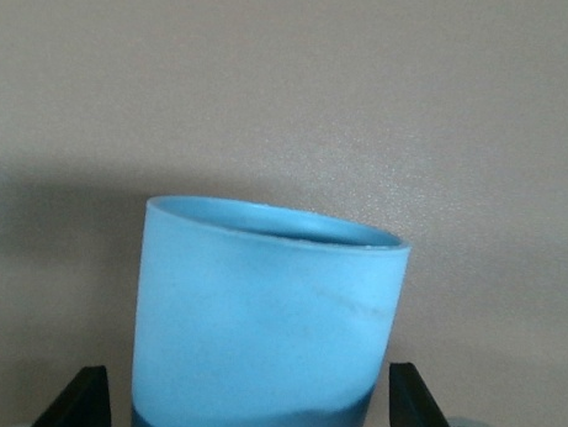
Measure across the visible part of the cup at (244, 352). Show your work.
Real size ~ 6.5 cm
Edge pixels: (135, 341), (380, 367)
Apparent size = sqrt((380 - 135)**2 + (367 - 341)**2) = 246 px
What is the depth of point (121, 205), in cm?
17.7
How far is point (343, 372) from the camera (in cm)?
11.6
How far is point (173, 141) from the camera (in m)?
0.179
